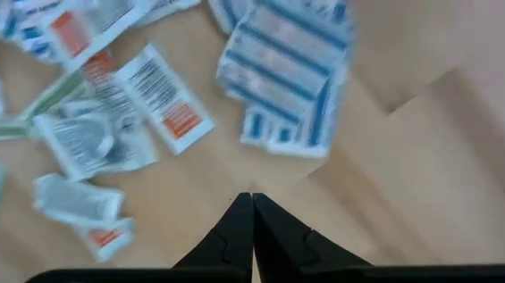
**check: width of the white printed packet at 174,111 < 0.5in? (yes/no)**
No

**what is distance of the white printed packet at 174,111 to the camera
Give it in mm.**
186

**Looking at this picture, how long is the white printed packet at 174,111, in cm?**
6.2

